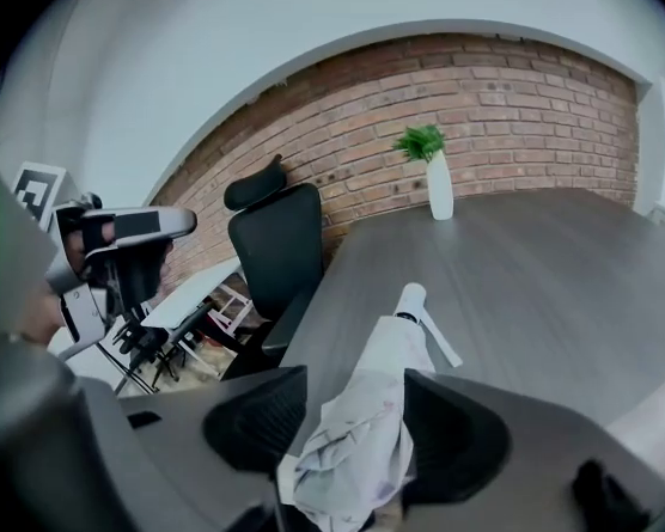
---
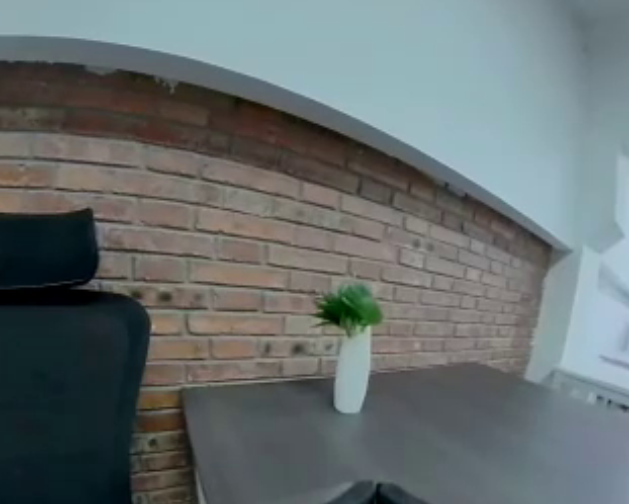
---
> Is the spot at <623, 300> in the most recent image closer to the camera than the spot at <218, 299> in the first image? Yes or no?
no
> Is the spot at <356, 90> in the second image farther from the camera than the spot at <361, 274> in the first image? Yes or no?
yes
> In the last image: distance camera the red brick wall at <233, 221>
29.4 inches
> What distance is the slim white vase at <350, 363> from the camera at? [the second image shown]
24.6 inches
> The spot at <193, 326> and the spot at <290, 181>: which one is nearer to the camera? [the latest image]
the spot at <193, 326>
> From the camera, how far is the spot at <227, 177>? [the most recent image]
29.2 inches
